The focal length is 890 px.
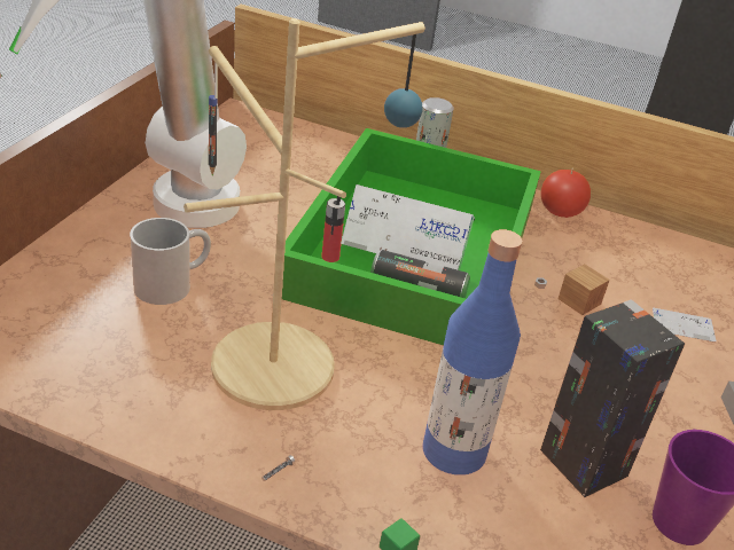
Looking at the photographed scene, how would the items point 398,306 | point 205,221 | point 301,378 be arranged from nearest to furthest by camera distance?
point 301,378, point 398,306, point 205,221

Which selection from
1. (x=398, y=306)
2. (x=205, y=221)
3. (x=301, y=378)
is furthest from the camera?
(x=205, y=221)

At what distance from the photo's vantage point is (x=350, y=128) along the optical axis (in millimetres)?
1681

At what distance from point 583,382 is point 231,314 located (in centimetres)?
47.9

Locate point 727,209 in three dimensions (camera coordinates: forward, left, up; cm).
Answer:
(147.7, -60.4, 11.0)

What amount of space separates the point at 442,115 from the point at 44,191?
62.5 centimetres

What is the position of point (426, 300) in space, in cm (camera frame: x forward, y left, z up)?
(114.8, -7.7, -3.3)

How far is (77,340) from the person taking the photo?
3.650 ft

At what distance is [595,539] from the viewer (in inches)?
37.50

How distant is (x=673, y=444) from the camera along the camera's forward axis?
94.6 centimetres

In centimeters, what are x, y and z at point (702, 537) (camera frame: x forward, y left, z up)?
(95.2, -36.2, -28.4)

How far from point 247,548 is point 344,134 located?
0.808 meters

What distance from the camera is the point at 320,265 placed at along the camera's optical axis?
1168 mm

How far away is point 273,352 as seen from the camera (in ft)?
3.571

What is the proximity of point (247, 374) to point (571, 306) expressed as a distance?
1.605 feet

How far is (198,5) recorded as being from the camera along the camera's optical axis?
114.4 cm

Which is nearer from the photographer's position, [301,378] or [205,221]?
[301,378]

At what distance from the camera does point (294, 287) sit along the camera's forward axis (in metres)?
1.203

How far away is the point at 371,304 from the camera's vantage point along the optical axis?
117.9cm

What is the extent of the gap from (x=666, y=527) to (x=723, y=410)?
0.246 meters

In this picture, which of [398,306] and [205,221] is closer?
[398,306]

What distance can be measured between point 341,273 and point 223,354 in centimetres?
18.8
